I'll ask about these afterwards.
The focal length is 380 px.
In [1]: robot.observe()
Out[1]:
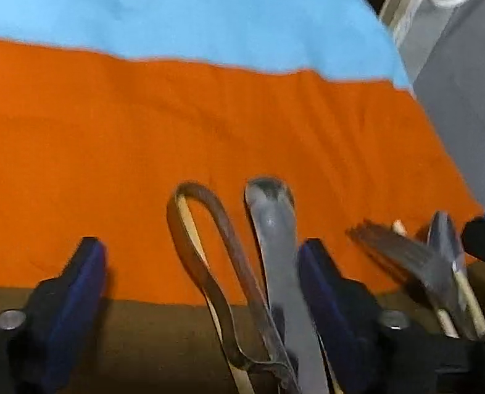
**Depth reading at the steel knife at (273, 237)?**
16.2 centimeters

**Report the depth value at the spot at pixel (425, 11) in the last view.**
70.9 centimeters

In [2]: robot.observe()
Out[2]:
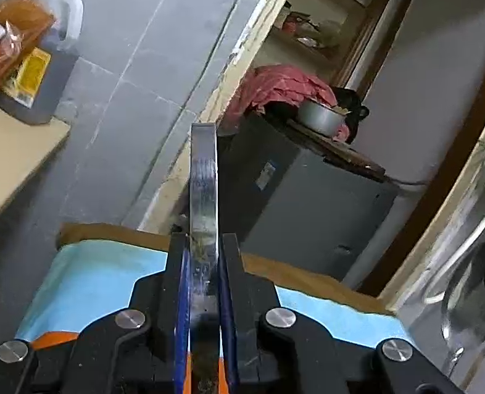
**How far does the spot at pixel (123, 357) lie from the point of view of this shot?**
7.3 centimeters

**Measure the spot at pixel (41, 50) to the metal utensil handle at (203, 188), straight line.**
51.5 centimeters

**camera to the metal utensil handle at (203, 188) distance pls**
12.6 centimeters

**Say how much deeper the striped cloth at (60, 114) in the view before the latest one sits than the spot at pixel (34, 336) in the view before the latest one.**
10.1 centimeters

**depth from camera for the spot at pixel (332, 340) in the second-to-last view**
9.0 centimeters

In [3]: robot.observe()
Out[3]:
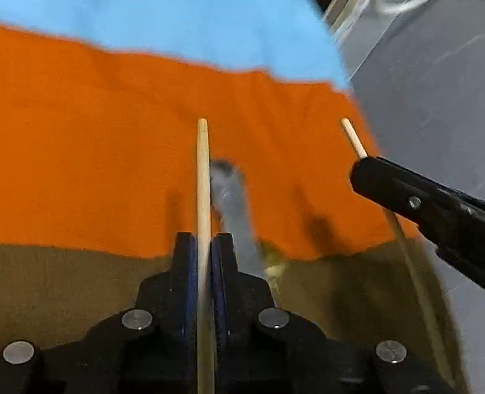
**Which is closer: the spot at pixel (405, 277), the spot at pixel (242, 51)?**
The spot at pixel (405, 277)

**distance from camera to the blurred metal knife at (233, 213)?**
20.4 centimeters

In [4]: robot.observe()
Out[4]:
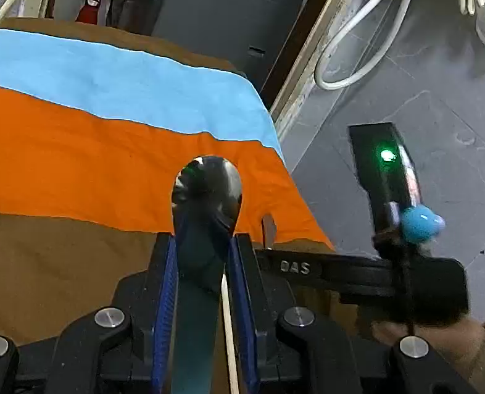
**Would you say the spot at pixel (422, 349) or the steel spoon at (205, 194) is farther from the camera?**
The steel spoon at (205, 194)

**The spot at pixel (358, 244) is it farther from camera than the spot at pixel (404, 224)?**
Yes

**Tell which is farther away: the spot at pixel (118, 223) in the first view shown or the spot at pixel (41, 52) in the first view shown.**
The spot at pixel (41, 52) in the first view shown

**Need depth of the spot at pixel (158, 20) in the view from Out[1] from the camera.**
24.1 centimeters

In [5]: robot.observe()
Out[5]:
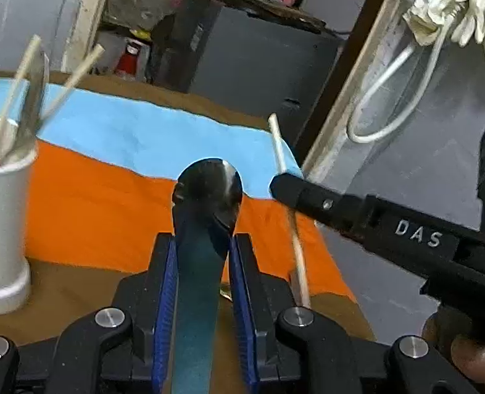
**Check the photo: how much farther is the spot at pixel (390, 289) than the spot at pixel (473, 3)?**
27.1 centimeters

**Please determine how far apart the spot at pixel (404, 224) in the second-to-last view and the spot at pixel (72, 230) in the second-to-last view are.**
22.2 centimeters

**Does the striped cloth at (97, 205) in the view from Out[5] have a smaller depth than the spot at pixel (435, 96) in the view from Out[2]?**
Yes

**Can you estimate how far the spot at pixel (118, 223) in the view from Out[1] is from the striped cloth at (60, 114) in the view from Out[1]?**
6.9 centimeters

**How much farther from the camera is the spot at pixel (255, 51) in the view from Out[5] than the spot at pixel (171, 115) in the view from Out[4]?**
77.0 centimeters

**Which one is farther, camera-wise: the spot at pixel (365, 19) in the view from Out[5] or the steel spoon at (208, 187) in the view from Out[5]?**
The spot at pixel (365, 19) in the view from Out[5]

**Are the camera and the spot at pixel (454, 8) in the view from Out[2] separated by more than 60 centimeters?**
Yes

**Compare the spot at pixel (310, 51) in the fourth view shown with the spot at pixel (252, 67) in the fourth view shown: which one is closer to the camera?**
The spot at pixel (310, 51) in the fourth view shown

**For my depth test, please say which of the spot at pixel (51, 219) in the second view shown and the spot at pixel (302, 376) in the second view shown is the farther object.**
The spot at pixel (51, 219) in the second view shown

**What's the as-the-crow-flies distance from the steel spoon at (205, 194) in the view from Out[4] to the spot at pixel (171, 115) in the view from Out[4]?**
33.3 centimeters

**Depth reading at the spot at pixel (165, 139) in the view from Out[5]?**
49.0 centimeters

